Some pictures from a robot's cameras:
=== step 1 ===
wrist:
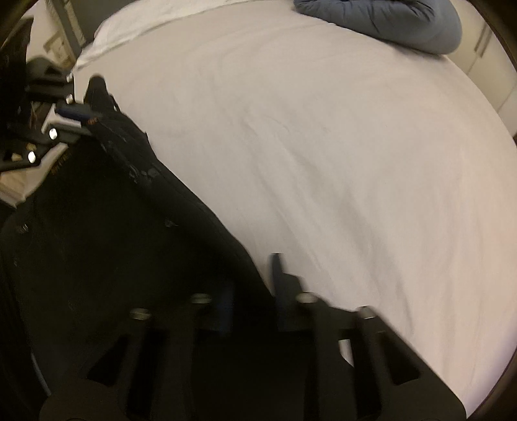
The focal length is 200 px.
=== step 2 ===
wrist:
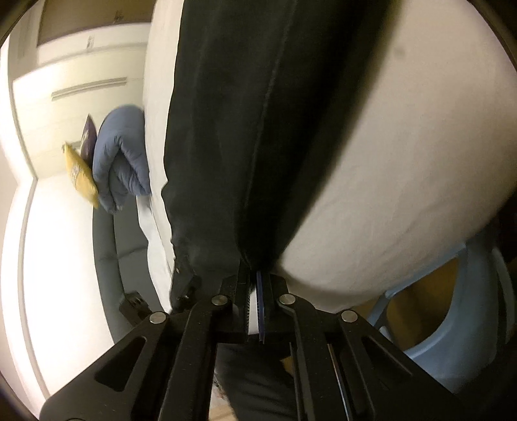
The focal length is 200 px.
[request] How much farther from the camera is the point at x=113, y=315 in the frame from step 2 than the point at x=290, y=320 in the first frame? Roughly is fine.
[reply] 1226 mm
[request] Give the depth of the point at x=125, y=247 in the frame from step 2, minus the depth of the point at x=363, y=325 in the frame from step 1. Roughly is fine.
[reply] 1601 mm
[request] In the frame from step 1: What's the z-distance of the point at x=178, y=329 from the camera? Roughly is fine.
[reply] 60 mm
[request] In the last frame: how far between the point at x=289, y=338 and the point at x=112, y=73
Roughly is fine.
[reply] 3049 mm
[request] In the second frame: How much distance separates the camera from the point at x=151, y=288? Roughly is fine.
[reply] 1558 mm
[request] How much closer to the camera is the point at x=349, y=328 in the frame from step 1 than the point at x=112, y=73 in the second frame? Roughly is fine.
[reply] 1502 mm
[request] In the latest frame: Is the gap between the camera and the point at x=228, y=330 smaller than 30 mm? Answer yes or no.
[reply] no
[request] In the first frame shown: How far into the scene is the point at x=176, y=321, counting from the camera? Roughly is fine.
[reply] 64 mm
